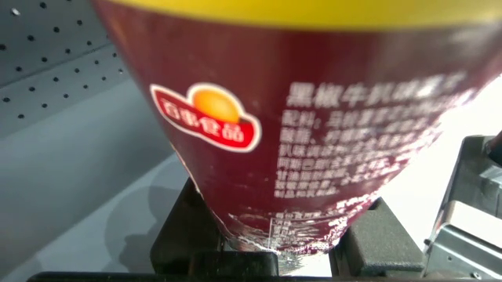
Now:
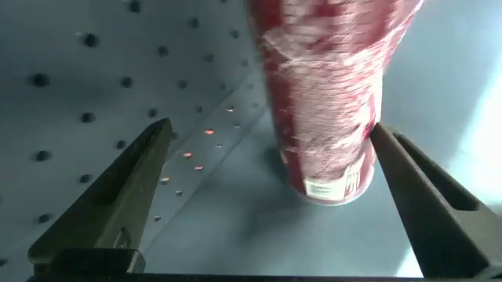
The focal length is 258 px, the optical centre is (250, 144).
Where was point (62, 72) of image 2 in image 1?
out of view
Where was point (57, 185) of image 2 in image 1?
[72, 17]
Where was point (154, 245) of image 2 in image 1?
[100, 91]
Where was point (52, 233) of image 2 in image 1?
on the gripper
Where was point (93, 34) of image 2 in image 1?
out of view
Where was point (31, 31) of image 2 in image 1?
out of view
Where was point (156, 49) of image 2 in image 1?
out of view
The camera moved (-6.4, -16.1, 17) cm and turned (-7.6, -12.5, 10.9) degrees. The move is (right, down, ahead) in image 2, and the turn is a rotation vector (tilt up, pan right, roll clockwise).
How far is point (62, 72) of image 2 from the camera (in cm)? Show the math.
Same point in image 1: out of view, so can't triangulate
Depth by eye ≈ 10.2 cm
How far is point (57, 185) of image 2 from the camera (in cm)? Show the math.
Same point in image 1: (72, 17)
Lens distortion: small
Without the rotation = (72, 17) rotated by (7.6, 12.5, -10.9) degrees = (115, 21)
Parallax in y = 21 - 185 = -164 px
Pixels from centre = 21 - 144 = -123 px
Depth = (focal length · move down - pixels from centre · move ahead) / parallax = (258 · (-16.1) - (-123) · 17) / (-164) = (-4153.8 - (-2091)) / (-164) = -2062.8 / (-164) = 12.6 cm
